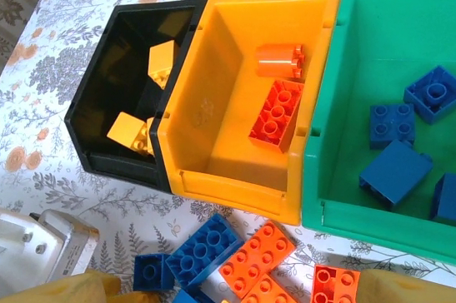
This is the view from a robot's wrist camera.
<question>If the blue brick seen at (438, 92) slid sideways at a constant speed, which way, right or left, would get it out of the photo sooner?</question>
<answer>right</answer>
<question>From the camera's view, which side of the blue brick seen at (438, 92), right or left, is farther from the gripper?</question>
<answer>right</answer>
